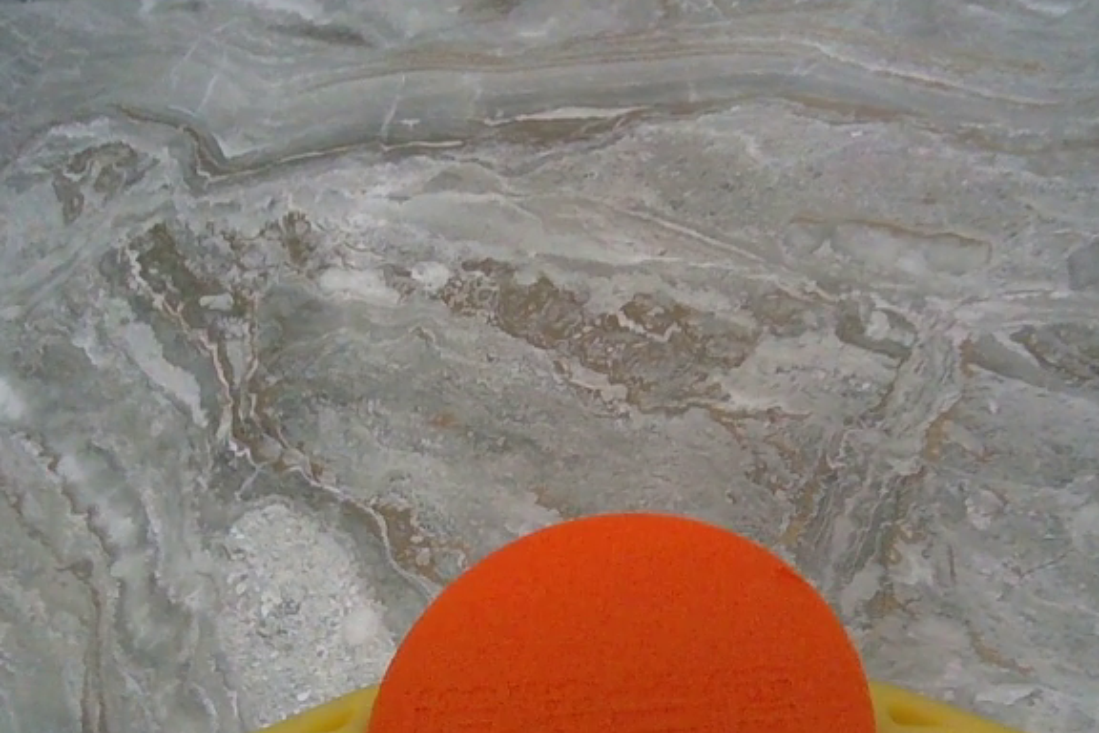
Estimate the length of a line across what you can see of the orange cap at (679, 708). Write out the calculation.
Actual span ≈ 4.9 cm
Endpoints: (374, 708), (870, 708)
Span in pixels = 870 - 374 = 496 px
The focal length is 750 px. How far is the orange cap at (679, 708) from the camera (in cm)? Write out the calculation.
Depth = focal length × actual span / span in pixels = 750 × 4.9 / 496 = 7.4 cm
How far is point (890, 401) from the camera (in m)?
0.237
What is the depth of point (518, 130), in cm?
31.7
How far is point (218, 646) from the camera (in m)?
0.243
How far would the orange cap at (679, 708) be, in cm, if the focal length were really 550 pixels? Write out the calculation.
Depth = focal length × actual span / span in pixels = 550 × 4.9 / 496 = 5.4 cm
